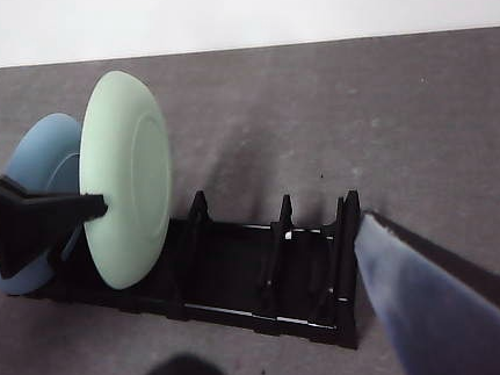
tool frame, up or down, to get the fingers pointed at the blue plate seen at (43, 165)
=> The gripper should go down.
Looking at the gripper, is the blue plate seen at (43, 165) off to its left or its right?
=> The answer is left.
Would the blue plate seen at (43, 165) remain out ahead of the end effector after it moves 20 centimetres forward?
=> Yes.
